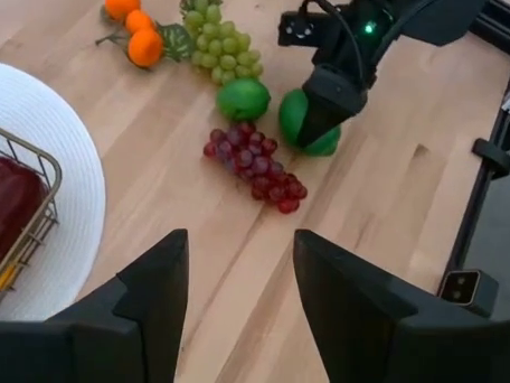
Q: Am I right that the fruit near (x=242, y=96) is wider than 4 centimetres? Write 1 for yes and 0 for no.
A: 1
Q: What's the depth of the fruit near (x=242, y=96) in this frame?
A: approx. 16.7 inches
